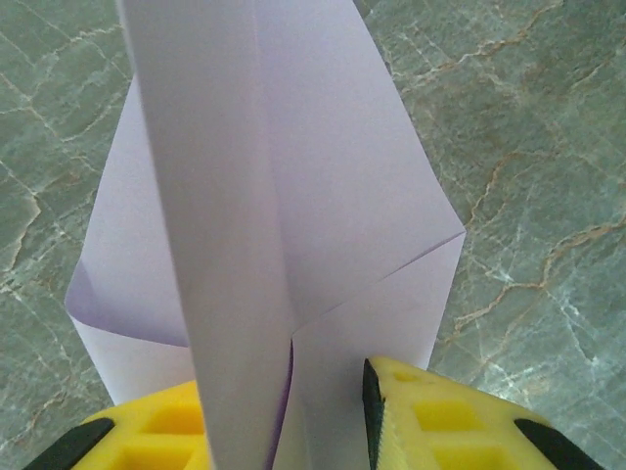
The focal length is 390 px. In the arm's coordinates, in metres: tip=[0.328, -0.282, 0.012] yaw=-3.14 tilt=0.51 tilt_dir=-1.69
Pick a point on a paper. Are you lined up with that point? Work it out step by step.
Paper: pixel (296, 219)
Going straight down, the gripper lands at: (313, 377)
Gap right in the picture ≈ -0.004 m
Gap up in the picture ≈ 0.039 m
Picture right, in the arm's axes = (cos(yaw), sin(yaw)) = (cos(-3.14), sin(-3.14)) = (-1.000, -0.002)
Picture up, in the arm's axes = (-sin(yaw), cos(yaw)) = (0.002, -1.000)
Move = gap right * picture right + gap up * picture up = -0.004 * (-1.000, -0.002) + 0.039 * (0.002, -1.000) = (0.004, -0.039) m
Goal = tip + move = (0.328, -0.282) + (0.004, -0.039) = (0.332, -0.321) m
Length of the move = sqrt(0.004^2 + (-0.039)^2) = 0.039 m
Lined up (within 0.02 m)? 0.039 >= 0.02, so no
